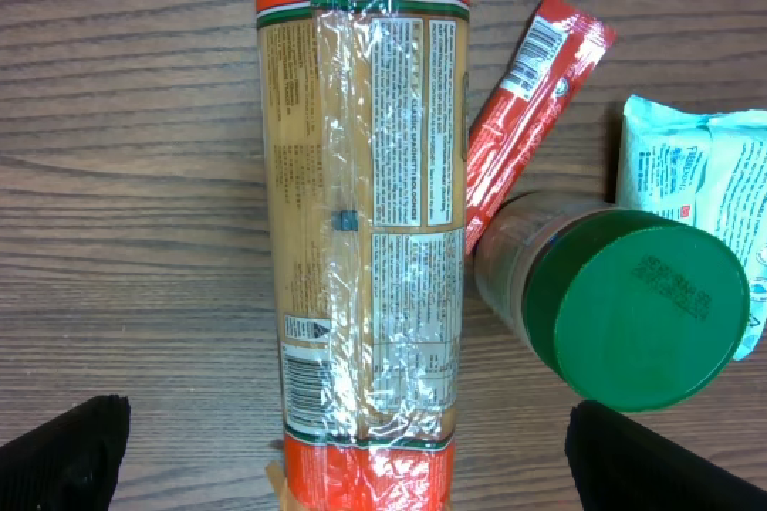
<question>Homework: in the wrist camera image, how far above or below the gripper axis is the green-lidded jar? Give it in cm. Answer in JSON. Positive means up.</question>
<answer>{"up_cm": 0.3}</answer>
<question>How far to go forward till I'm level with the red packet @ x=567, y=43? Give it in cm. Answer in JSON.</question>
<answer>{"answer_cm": 14.2}</answer>
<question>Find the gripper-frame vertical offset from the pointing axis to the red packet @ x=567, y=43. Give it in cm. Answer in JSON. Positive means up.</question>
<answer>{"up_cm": 7.2}</answer>
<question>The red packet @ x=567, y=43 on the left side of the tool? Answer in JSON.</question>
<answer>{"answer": false}</answer>
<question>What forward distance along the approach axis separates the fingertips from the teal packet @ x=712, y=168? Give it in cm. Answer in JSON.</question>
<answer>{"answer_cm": 12.1}</answer>
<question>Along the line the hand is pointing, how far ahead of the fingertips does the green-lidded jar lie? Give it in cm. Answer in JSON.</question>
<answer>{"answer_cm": 5.6}</answer>
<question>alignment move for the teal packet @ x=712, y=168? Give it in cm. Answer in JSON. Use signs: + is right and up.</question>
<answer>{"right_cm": 15.3, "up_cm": 2.4}</answer>
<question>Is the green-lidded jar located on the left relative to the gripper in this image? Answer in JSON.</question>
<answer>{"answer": false}</answer>
